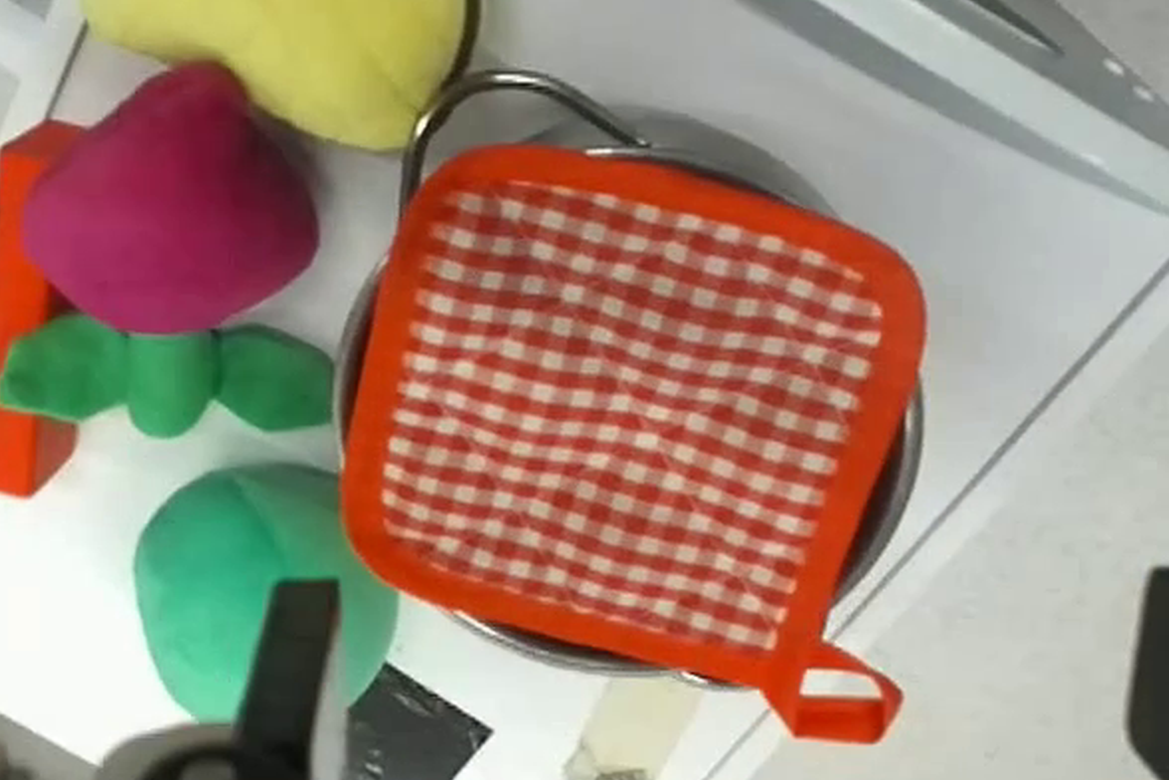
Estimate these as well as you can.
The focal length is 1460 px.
the pot holder at column 635, row 406 measured width (mm):
115
range the pot holder at column 635, row 406 to the green ball at column 229, row 554 (mm):
106
depth at the green ball at column 229, row 554 (mm):
345
